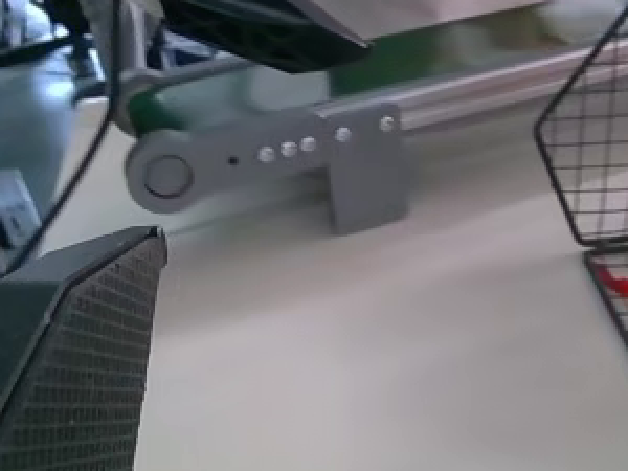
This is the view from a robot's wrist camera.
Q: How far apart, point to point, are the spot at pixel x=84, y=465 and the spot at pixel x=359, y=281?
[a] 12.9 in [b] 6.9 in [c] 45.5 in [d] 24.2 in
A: [a] 12.9 in
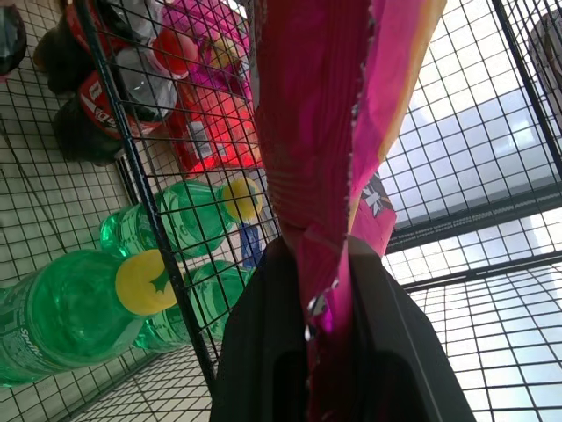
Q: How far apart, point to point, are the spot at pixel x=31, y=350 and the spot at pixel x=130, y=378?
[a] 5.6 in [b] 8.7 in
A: [a] 5.6 in
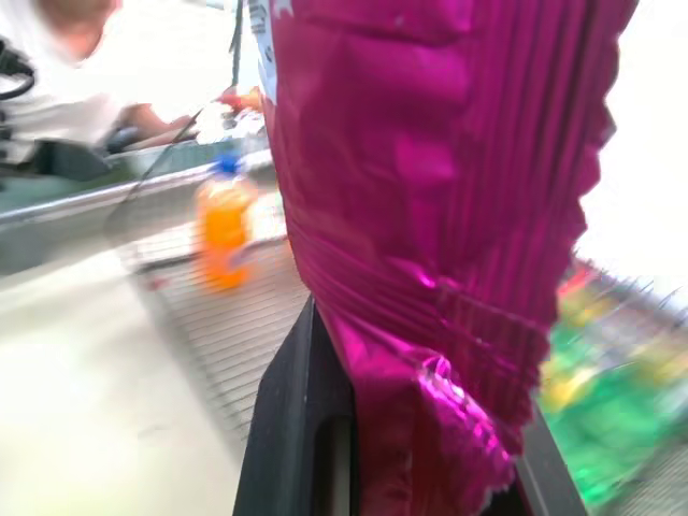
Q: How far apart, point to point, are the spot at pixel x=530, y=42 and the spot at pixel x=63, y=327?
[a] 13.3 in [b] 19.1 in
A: [b] 19.1 in
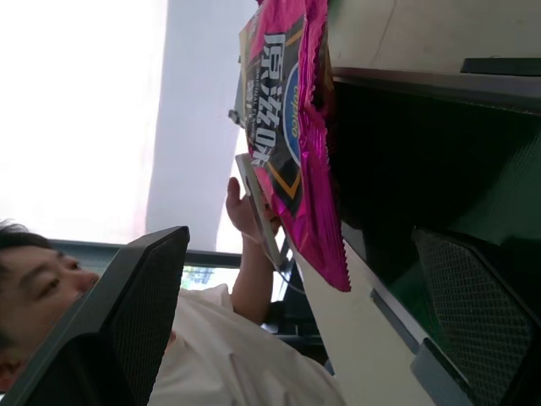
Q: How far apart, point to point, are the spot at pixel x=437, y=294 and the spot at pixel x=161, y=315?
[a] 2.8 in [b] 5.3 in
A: [a] 2.8 in
